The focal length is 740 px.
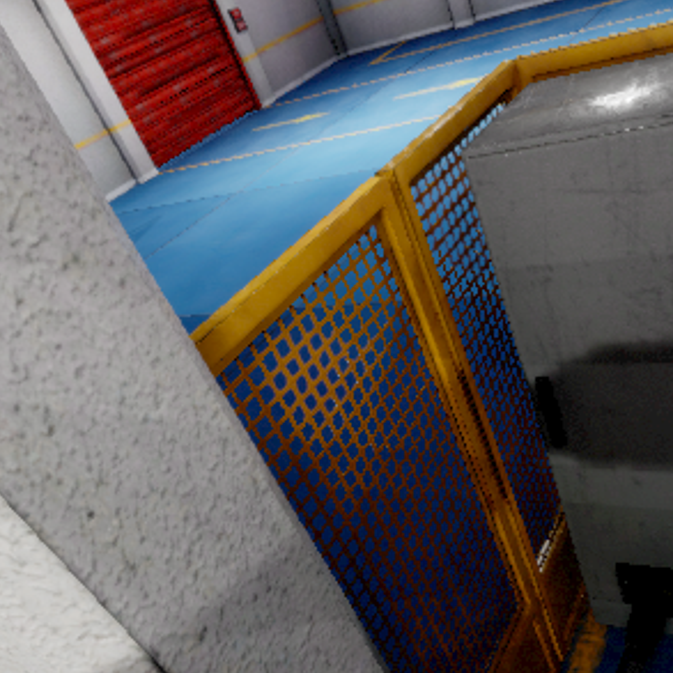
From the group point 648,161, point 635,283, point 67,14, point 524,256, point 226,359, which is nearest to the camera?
point 226,359

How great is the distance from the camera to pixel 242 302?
1652mm

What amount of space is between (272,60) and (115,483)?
19.9 metres

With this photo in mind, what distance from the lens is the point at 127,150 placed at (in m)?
16.3

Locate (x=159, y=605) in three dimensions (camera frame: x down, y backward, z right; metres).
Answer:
(0.47, -1.29, -0.30)

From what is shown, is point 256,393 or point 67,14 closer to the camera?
point 256,393

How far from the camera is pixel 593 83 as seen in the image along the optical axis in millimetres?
2333

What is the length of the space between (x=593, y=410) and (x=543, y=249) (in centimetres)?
60

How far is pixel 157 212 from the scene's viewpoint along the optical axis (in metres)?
13.8

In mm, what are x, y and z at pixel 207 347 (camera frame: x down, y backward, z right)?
(37, -1561, -244)

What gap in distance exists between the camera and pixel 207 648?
4.45 feet

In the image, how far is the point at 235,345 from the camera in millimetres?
1619

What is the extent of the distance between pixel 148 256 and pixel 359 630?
409 inches

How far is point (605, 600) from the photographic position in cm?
297

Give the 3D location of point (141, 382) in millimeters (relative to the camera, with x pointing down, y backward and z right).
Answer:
(89, -1307, -312)

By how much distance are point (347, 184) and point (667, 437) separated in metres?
9.15

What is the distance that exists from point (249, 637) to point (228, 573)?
0.49 feet

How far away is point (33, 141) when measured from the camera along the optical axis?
1213mm

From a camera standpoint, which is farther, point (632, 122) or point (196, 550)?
point (632, 122)

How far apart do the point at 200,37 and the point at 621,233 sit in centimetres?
1775

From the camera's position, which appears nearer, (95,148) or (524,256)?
(524,256)

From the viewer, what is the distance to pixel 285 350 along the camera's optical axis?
279 inches

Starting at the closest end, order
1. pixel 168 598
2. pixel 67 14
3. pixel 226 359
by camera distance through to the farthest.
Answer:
pixel 168 598 < pixel 226 359 < pixel 67 14
